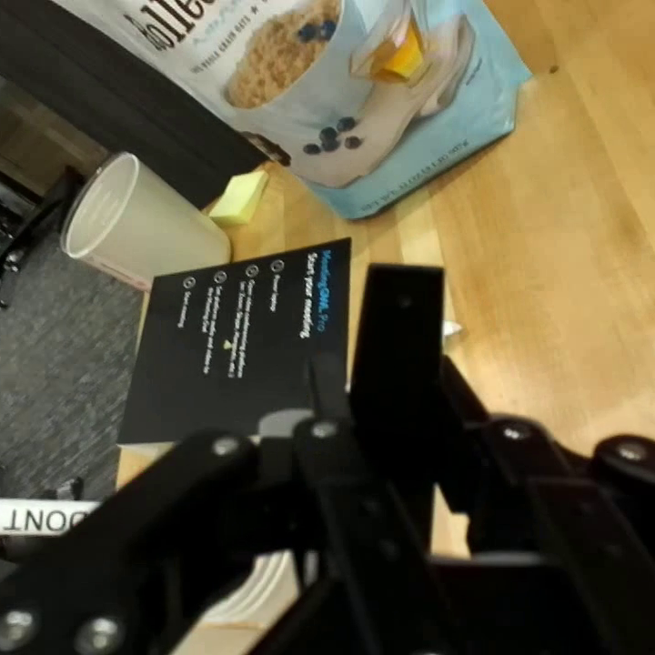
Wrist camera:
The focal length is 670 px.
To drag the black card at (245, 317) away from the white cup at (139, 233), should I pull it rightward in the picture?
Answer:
Yes.
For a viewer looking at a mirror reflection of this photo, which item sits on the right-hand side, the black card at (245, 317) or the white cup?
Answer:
The white cup.
